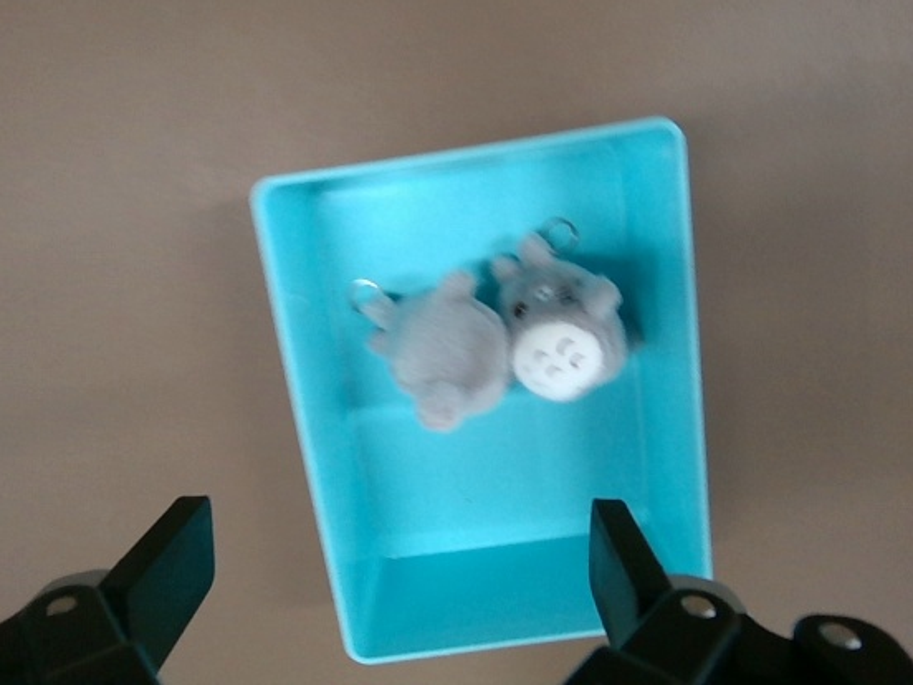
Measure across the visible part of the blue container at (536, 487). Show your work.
Real span ≈ 24.4 cm
Edge pixels: (298, 427), (701, 365)
Span in pixels = √((701 - 298)² + (427 - 365)²) = 408 px
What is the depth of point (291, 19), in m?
0.432
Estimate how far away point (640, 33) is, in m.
0.435
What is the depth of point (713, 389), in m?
0.488
